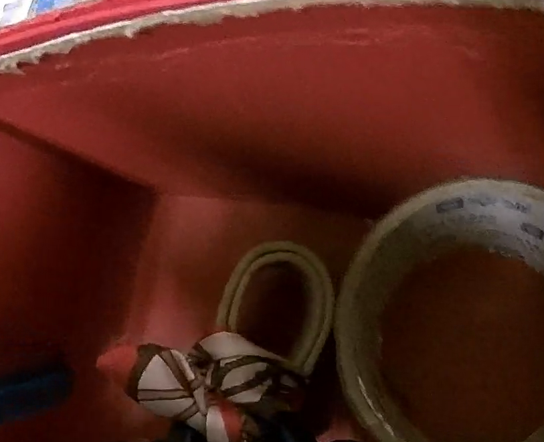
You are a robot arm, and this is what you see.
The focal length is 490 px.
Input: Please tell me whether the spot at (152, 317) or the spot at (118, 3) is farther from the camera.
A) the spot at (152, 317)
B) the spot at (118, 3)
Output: A) the spot at (152, 317)
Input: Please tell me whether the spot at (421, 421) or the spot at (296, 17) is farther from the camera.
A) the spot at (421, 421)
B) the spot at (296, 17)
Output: A) the spot at (421, 421)
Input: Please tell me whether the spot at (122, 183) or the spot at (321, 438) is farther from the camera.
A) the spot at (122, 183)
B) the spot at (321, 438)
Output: A) the spot at (122, 183)
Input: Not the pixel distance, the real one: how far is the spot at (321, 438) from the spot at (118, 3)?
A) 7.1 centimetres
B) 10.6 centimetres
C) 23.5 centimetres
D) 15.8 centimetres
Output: D) 15.8 centimetres
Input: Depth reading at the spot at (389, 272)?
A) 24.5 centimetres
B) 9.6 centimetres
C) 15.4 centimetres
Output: C) 15.4 centimetres
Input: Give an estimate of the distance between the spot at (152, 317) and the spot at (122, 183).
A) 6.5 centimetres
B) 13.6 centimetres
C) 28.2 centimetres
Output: A) 6.5 centimetres
